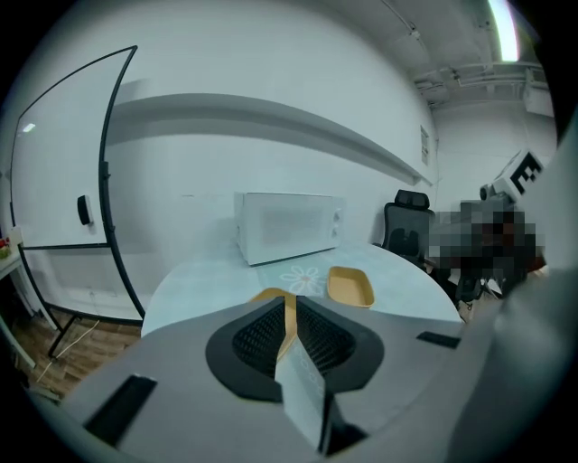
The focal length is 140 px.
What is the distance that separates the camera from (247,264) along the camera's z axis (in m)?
0.480

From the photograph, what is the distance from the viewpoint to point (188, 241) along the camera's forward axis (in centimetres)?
68.3

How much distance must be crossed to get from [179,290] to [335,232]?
62.3 cm

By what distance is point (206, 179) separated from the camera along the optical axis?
64.4 cm

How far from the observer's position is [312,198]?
499 mm

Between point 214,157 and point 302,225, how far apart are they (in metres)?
0.600

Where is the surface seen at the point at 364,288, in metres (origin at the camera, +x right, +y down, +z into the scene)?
(0.215, 0.168, 0.350)

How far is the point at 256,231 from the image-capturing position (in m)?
0.427

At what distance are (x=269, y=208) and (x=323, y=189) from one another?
65.8 centimetres

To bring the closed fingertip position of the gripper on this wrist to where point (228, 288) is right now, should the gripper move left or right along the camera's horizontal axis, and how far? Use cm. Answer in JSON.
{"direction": "left", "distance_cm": 18.2}

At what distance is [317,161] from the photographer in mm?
883

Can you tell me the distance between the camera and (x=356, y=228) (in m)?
1.223

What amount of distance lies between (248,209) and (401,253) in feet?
4.778

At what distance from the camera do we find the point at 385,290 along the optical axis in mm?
354

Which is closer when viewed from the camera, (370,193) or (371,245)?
(371,245)

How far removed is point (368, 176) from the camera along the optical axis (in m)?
1.134

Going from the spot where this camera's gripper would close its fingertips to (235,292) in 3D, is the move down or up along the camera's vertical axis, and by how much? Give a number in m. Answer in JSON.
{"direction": "down", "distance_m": 0.115}

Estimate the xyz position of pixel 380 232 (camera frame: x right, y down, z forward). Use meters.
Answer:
(1.070, 0.031, 1.446)

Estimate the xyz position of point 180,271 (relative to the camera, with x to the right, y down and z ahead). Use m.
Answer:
(-0.378, 0.143, 0.382)

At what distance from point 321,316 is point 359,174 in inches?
50.59

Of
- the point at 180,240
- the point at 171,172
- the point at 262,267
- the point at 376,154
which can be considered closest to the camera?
the point at 262,267

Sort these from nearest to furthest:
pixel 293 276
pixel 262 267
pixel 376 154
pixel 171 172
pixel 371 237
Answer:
pixel 293 276
pixel 262 267
pixel 171 172
pixel 376 154
pixel 371 237

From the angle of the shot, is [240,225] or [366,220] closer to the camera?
[240,225]

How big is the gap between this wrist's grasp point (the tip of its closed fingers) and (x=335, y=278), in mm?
348

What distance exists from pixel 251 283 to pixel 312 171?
0.804 metres

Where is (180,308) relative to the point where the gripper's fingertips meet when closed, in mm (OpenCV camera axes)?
(-271, 135, 136)
